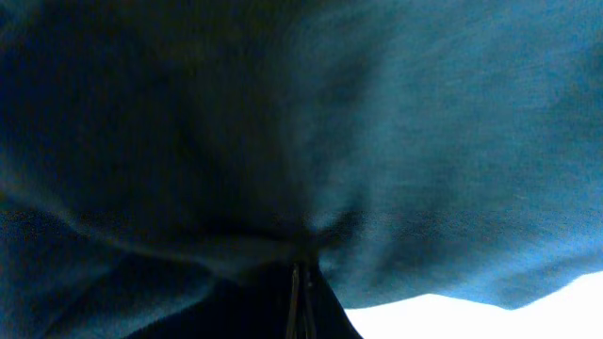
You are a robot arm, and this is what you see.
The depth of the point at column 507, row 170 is 4.3 inches.
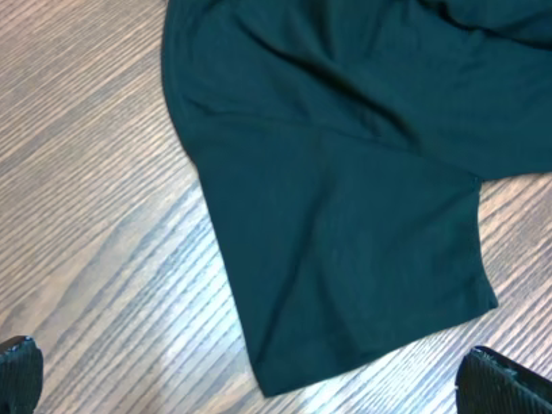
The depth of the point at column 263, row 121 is 12.0 inches.
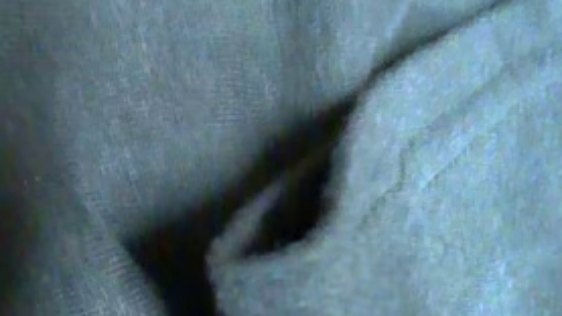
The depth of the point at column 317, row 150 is 4.1 inches.
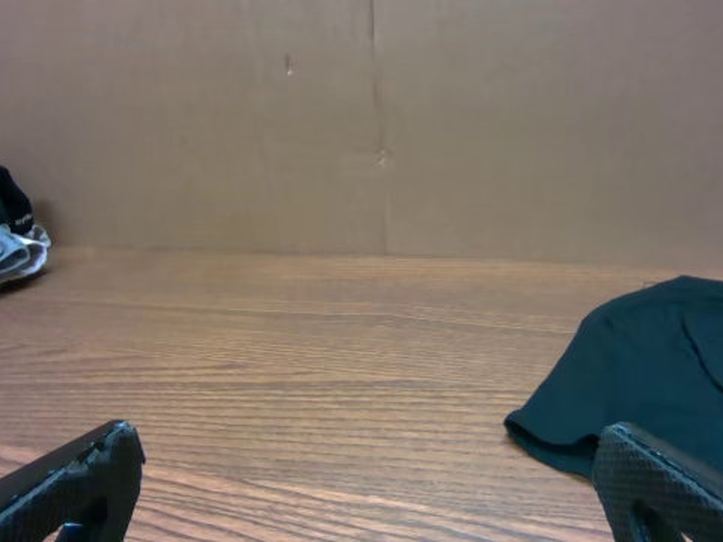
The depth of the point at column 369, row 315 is 20.2 inches.
